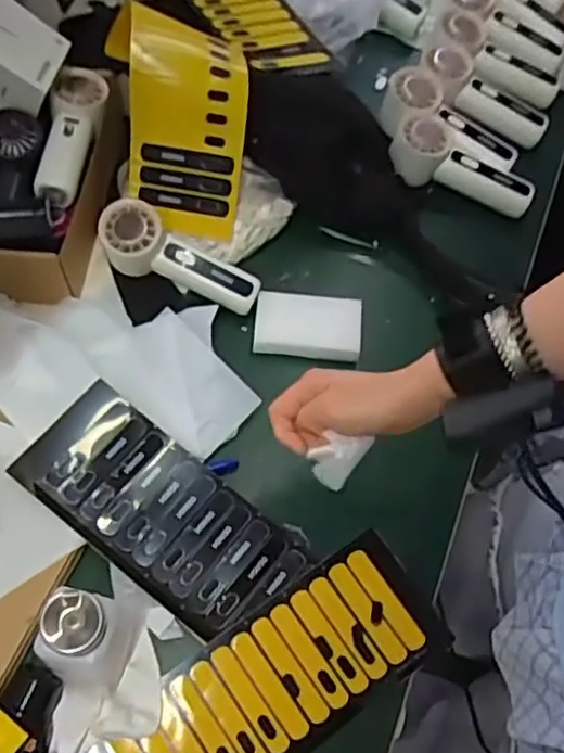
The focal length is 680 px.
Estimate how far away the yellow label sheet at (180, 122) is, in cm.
65.0
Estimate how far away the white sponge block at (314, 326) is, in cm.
65.6
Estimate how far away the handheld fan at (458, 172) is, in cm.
71.6
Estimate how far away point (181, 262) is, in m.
0.63
